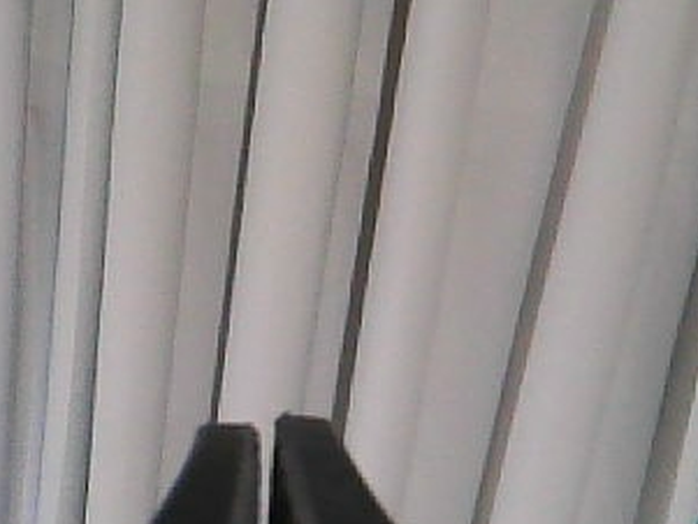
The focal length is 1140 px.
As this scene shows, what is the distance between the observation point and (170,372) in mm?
955

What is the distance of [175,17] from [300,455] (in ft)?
2.51

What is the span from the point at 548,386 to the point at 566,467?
79 millimetres

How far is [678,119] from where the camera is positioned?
91.3 centimetres

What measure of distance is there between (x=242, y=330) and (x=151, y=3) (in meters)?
0.27

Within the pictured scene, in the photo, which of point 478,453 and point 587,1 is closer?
point 587,1

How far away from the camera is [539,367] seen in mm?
955

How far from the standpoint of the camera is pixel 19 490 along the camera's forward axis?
3.333 ft

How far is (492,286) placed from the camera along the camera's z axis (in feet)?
3.19

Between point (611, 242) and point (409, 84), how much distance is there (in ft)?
0.68

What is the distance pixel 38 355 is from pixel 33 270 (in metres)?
0.08

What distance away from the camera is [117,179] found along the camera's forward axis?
0.87m

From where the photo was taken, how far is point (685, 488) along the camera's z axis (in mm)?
977

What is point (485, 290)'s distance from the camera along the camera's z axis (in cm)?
96.9

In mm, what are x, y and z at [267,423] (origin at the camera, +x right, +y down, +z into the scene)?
(-67, 134, 957)

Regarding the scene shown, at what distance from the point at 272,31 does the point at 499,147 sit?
0.21m

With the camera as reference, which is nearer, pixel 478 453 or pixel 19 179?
pixel 19 179

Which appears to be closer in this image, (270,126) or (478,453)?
(270,126)

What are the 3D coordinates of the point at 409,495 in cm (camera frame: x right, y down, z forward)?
(5.2, 20.3, 101.9)

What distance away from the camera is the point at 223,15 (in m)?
0.87

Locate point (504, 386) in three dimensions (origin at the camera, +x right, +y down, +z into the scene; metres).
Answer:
(0.133, 0.106, 1.003)
